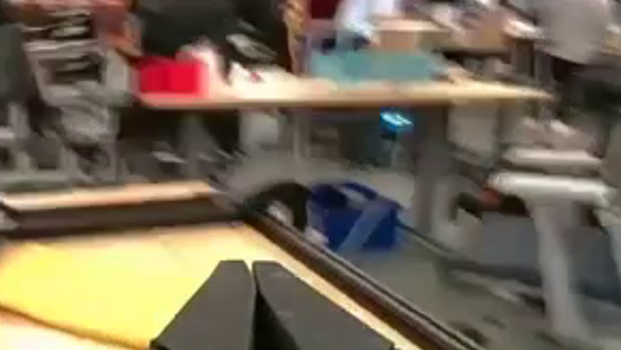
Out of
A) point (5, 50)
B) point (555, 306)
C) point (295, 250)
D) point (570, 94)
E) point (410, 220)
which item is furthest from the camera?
point (570, 94)

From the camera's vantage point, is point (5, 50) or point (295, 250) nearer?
point (5, 50)

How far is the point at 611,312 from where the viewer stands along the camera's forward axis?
182.7cm

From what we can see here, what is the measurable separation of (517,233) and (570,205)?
209mm

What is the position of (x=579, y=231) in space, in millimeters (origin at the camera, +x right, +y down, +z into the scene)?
(718, 155, 2059)

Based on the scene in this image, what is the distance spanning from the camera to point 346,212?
3150 mm

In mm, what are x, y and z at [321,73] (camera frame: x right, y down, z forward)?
(28, -402, 2785)

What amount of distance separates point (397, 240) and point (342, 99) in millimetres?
904

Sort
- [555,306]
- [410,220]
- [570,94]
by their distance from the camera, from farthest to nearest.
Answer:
[570,94] > [410,220] > [555,306]

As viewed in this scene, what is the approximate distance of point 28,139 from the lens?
2.15m

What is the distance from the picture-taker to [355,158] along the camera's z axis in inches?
158.86

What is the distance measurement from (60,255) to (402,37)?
2.41 meters

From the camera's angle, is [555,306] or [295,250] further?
[555,306]

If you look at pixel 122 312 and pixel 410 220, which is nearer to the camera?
pixel 122 312

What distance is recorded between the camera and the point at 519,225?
219.6 cm

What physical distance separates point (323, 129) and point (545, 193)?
84.00 inches

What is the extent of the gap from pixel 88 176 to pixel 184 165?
51.5 cm

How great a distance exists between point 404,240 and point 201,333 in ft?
10.67

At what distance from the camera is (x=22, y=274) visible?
61.4 centimetres

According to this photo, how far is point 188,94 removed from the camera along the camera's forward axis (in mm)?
2303

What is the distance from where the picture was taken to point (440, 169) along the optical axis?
341.1cm

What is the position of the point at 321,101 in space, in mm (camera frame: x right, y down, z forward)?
(25, -266, 2545)

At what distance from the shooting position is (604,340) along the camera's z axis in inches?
73.83
